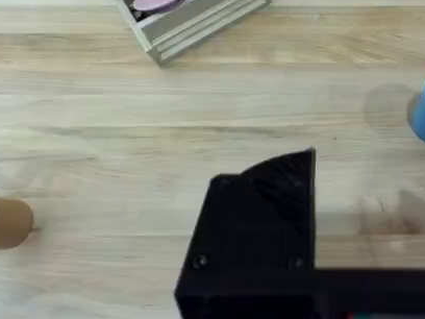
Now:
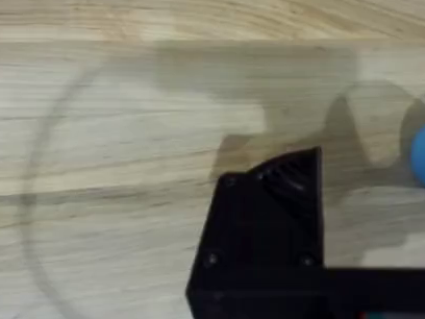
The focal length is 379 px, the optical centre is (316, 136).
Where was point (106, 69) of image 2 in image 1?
[260, 74]
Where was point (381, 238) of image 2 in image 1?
[395, 167]
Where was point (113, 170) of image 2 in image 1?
[257, 118]
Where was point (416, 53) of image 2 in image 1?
[415, 70]
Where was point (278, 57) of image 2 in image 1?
[339, 71]
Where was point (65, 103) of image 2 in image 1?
[241, 87]
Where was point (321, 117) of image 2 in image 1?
[361, 100]
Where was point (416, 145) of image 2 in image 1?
[413, 113]
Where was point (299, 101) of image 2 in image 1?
[349, 92]
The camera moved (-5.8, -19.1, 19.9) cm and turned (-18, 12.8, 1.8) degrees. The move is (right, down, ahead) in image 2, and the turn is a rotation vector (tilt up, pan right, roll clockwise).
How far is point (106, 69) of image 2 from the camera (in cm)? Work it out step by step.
In image 1: (260, 74)
Lens distortion: small
With the camera's turn undone = (260, 74) rotated by (18, -12.8, -1.8) degrees = (152, -65)
Parallax in y = -65 − 69 = -134 px
Pixels from centre = -65 − 136 = -201 px
Depth = (focal length × move down − pixels from centre × move ahead) ÷ parallax = (379 × (-19.1) − (-201) × 19.9) ÷ (-134) = (-7238.9 − (-3999.9)) ÷ (-134) = -3239 ÷ (-134) = 24.2 cm
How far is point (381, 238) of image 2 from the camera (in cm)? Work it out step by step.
In image 1: (395, 167)
Lens distortion: small
With the camera's turn undone = (395, 167) rotated by (18, -12.8, -1.8) degrees = (308, 45)
Parallax in y = 45 − 238 = -193 px
Pixels from centre = 45 − 136 = -91 px
Depth = (focal length × move down − pixels from centre × move ahead) ÷ parallax = (379 × (-19.1) − (-91) × 19.9) ÷ (-193) = (-7238.9 − (-1810.9)) ÷ (-193) = -5428 ÷ (-193) = 28.1 cm
